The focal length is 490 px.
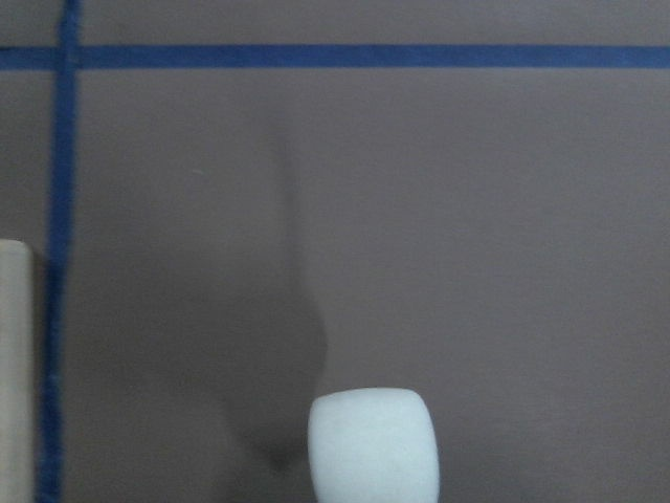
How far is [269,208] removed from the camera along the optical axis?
0.20 metres

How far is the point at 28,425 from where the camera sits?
18.1cm

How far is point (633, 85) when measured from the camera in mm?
216

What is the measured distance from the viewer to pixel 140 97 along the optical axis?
200 millimetres

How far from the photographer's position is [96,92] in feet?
0.65

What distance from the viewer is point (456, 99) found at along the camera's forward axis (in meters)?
0.21

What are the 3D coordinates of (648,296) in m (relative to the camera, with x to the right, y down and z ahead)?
(0.136, 0.018, 0.212)

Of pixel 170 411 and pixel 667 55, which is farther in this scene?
pixel 667 55

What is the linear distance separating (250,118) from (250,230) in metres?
0.05

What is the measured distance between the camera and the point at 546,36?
21.4 centimetres

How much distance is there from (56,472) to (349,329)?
0.13 m

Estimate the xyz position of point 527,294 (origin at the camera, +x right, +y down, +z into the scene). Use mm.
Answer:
(82, 17, 209)

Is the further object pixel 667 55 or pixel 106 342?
pixel 667 55

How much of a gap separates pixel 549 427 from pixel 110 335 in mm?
186

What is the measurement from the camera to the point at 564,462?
207mm

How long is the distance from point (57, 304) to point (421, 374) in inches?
5.94

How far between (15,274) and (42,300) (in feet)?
0.06

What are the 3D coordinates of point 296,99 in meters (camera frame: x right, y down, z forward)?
(-0.016, -0.065, 0.204)

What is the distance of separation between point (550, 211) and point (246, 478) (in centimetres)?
17.0

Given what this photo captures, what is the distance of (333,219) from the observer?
20.4cm
